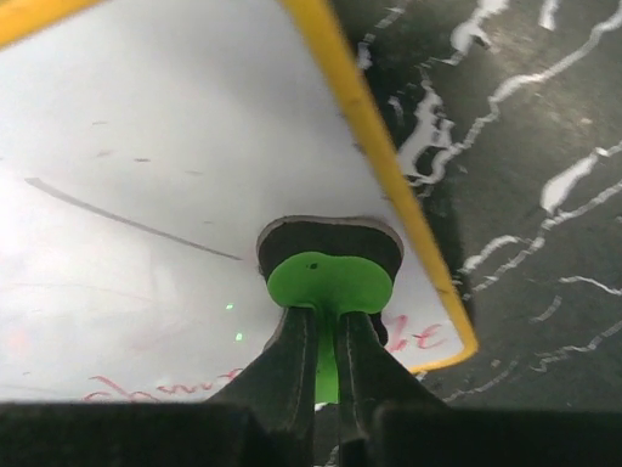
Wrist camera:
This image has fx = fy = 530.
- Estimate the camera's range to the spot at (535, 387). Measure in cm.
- 23.8 cm
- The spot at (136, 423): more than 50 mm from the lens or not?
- no
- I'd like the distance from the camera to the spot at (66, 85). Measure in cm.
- 10.0 cm
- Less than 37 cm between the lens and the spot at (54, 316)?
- yes
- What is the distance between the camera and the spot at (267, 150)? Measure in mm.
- 115 mm
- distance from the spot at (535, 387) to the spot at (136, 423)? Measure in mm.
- 241 mm
